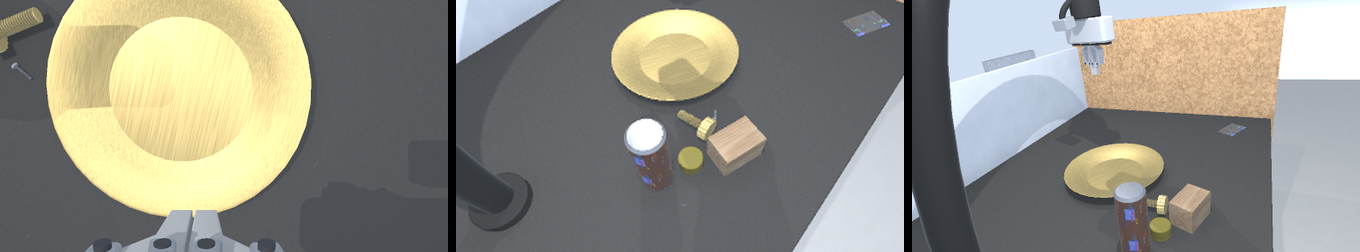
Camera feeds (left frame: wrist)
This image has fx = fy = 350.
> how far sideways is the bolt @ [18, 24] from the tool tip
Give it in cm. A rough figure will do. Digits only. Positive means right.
-19
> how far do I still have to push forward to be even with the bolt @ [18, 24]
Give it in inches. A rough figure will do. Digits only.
10
